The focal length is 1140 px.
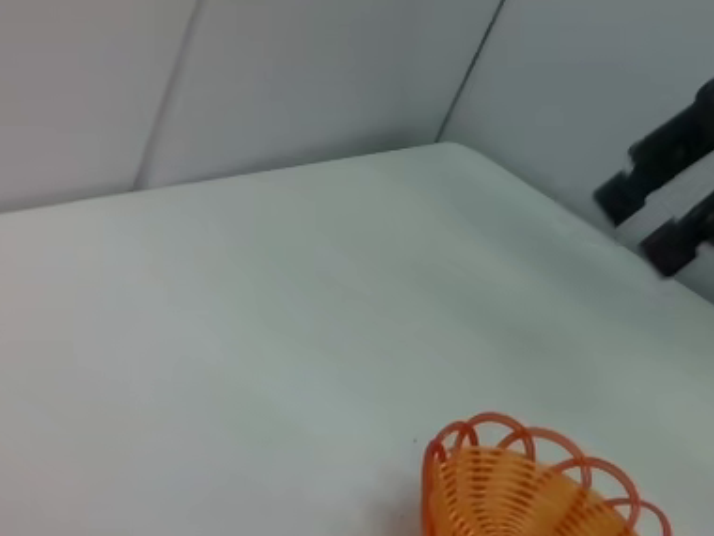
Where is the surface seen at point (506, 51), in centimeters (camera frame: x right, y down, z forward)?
(13.0, -18.8, 100.6)

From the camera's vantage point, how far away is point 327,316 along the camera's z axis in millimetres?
654

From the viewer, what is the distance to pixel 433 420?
60.3cm

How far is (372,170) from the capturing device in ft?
2.892

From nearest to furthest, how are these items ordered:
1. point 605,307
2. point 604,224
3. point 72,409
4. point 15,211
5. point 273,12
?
point 72,409
point 15,211
point 273,12
point 605,307
point 604,224

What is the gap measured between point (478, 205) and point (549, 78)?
0.155m

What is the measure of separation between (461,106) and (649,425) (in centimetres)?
43.1

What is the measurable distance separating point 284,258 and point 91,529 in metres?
0.283

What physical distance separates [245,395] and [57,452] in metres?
0.110

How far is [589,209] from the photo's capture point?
0.984 m

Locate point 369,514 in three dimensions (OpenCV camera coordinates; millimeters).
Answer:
(5, 111, 512)

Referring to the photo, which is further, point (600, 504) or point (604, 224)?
point (604, 224)

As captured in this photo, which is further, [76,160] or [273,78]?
[273,78]

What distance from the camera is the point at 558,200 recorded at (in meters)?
1.000

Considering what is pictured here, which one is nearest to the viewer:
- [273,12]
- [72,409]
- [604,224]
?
[72,409]

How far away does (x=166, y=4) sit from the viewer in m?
0.629

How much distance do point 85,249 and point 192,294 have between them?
59 millimetres

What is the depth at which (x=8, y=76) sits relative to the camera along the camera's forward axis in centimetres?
56.4

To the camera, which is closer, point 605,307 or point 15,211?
point 15,211

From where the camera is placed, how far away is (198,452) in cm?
50.3

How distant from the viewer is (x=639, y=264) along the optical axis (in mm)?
941

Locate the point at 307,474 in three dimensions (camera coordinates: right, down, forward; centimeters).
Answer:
(-2.3, 9.5, 52.0)

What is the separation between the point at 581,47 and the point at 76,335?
57.0cm
